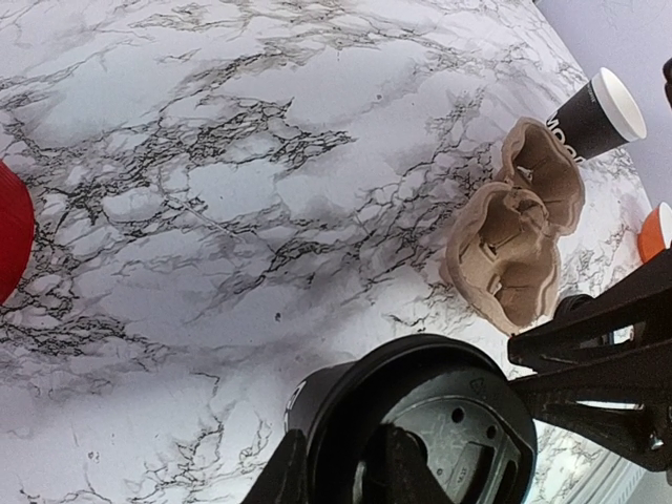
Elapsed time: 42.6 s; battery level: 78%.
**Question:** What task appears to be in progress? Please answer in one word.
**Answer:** Grasping

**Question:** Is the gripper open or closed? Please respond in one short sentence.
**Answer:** The gripper is open.

**Question:** how far away is the spot at column 480, row 194 from the camera in this shot
**Answer:** 228 millimetres

**Question:** What is the depth value of the spot at column 452, row 436?
**Answer:** 97 millimetres

**Question:** How far off is the spot at column 146, row 289 from whoever took this picture?
**Answer:** 185 millimetres

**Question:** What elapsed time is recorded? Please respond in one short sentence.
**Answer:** The recorded elapsed time is 42.6 seconds.

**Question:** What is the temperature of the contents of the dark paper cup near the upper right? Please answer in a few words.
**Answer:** Cannot be determined.

